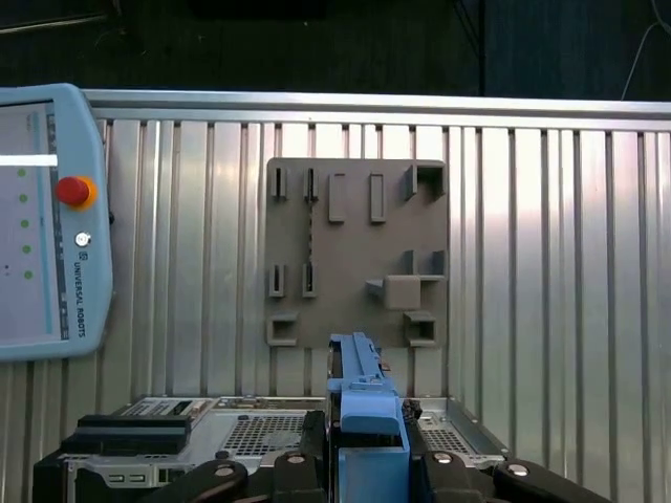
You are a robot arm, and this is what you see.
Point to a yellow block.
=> not in the image
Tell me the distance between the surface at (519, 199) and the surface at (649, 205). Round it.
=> about 0.16 meters
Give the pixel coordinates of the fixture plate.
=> (356, 253)
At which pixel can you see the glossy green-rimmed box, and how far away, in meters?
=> no glossy green-rimmed box visible
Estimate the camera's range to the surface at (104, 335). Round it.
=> about 0.47 meters
